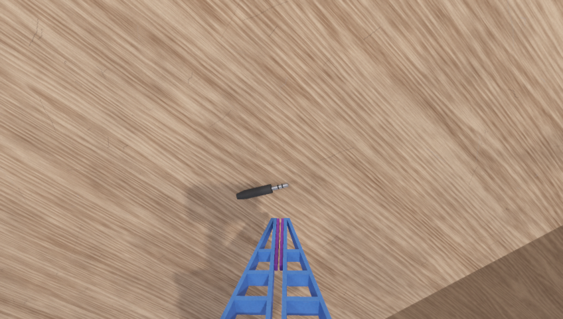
The range from the camera to the plug near 259,191 is 207 mm.
Relative to the camera, pixel 199,190 sits at a depth of 216 mm.
Measured from the camera, pixel 97,7 is 154 mm away.
Measured point to point, the plug near 259,191 and pixel 554,69 are 211 mm apart.
Comparing pixel 185,71 with pixel 64,173, the object at greater depth is pixel 64,173.
Seen from the camera, pixel 411,243 lies at a depth of 240 mm.
Pixel 554,69 is at a depth of 165 mm.
Seen from the camera, pixel 411,126 lies at a depth of 186 mm.
